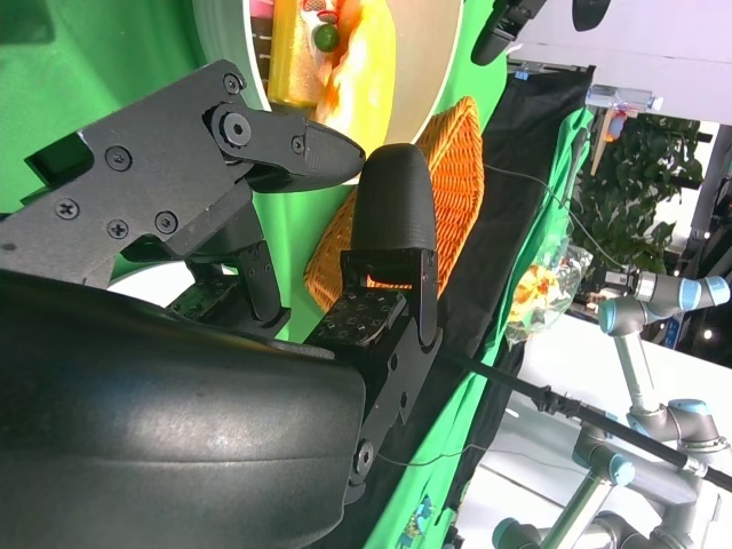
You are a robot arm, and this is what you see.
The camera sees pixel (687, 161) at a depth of 164.5in.
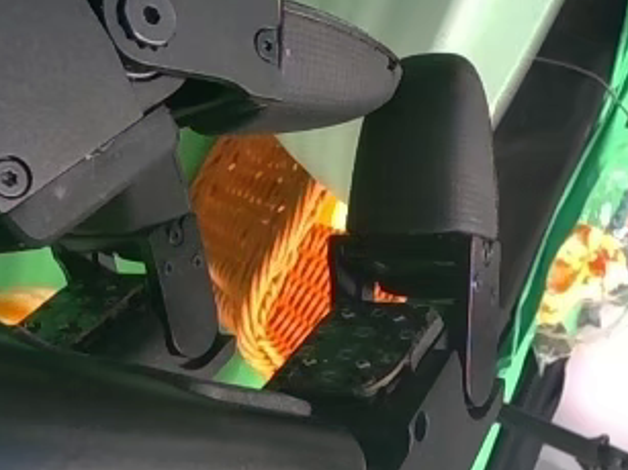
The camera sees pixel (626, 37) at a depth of 42.8in.
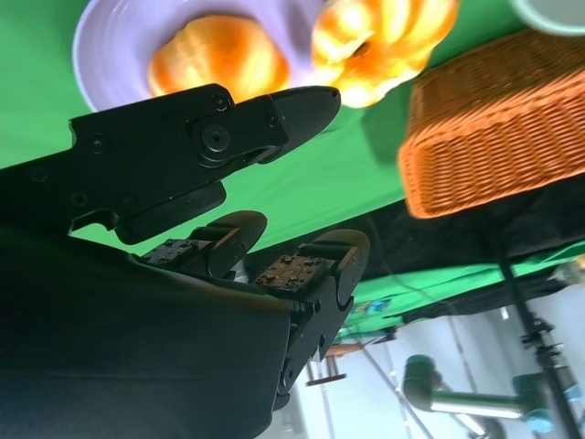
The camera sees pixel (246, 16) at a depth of 9.4in.
